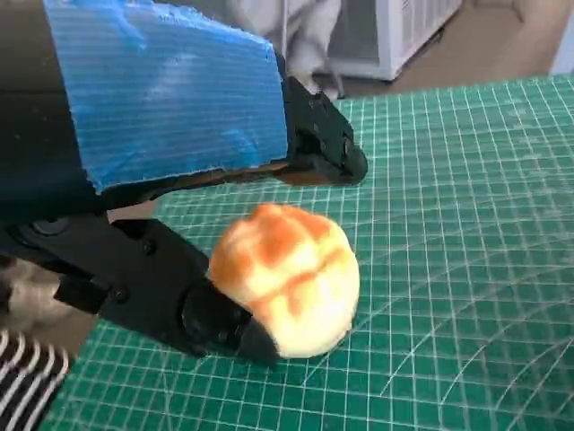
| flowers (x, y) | not found |
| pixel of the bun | (287, 279) |
